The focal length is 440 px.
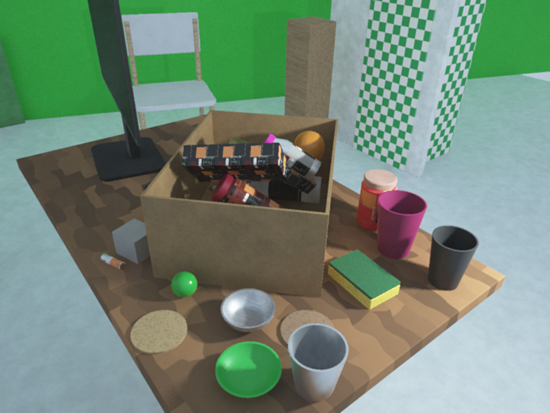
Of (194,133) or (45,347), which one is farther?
(45,347)

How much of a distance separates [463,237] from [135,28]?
2.30 meters

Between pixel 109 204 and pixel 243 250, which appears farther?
pixel 109 204

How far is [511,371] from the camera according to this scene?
4.968 feet

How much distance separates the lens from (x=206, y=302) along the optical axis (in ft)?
2.44

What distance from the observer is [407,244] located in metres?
0.83

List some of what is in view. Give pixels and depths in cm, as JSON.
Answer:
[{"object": "bowl", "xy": [247, 310], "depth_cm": 72.5}, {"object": "ball", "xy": [183, 284], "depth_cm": 72.8}, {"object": "sponge", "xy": [364, 279], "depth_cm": 75.7}, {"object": "cup", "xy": [449, 259], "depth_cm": 73.2}]

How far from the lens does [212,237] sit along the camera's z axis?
0.72 m

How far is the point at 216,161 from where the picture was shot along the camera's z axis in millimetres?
783

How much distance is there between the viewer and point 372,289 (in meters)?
0.73

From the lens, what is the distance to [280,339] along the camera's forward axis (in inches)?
26.73

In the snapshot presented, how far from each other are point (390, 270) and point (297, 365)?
33.5 cm

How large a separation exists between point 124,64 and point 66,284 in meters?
1.32

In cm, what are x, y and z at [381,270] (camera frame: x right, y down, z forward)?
(18.8, 11.2, 77.7)

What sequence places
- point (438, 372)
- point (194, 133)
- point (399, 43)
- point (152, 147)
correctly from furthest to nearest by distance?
point (399, 43) → point (438, 372) → point (152, 147) → point (194, 133)

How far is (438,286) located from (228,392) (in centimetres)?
41.4

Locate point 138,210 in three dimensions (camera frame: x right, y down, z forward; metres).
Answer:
(-0.302, 0.010, 0.978)

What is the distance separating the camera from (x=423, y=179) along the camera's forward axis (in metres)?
2.67
